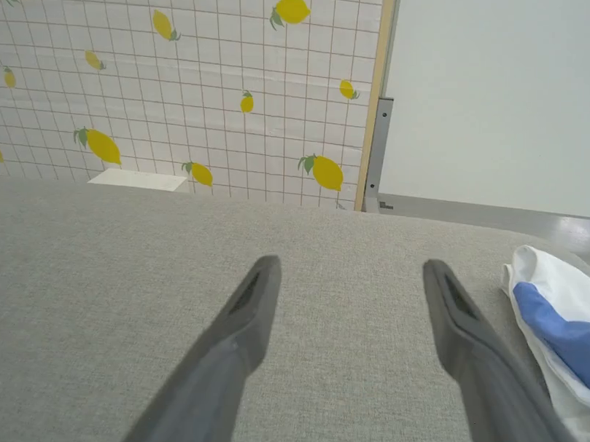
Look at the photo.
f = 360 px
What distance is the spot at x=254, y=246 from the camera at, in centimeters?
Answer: 35.9 centimeters
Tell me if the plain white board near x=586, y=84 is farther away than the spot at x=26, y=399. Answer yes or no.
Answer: Yes
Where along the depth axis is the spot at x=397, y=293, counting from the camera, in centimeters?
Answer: 31.0 centimeters
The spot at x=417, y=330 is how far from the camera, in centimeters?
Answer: 27.3 centimeters
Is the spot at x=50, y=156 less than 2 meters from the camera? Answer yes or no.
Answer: Yes
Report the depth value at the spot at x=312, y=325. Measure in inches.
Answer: 10.8 inches
